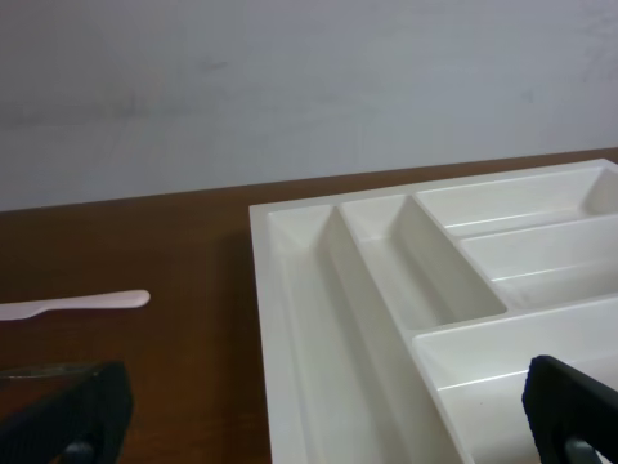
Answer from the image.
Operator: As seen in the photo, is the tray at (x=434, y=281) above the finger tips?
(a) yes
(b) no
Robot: a
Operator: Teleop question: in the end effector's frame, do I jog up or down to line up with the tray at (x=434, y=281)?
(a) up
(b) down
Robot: b
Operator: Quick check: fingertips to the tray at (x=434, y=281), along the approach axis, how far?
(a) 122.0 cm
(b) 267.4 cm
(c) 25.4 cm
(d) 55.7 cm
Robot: c
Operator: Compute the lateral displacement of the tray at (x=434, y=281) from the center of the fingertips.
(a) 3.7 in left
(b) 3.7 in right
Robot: b
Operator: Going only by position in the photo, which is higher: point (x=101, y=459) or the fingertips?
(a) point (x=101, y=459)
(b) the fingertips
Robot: b
